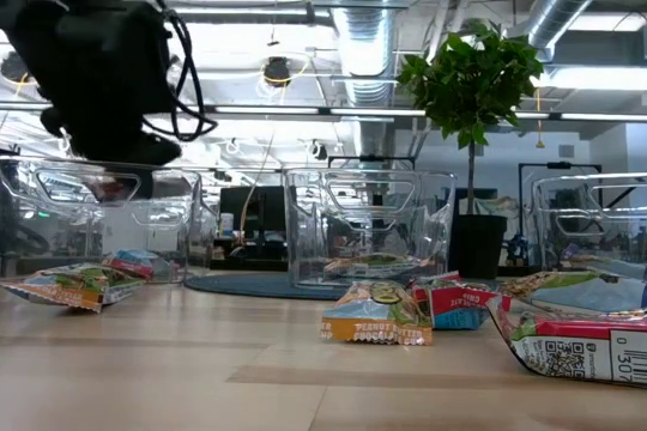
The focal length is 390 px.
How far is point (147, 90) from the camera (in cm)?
42.2
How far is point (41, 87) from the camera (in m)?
0.377
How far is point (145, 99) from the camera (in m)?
0.424
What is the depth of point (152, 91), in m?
0.426
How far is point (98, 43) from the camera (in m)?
0.314
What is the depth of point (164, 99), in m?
0.441
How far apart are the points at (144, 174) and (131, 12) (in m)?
0.143
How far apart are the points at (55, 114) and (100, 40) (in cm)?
17.8
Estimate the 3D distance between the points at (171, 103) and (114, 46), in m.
0.141
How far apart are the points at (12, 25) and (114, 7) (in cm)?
8.1
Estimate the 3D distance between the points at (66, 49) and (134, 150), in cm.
9.5
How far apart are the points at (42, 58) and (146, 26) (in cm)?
9.7
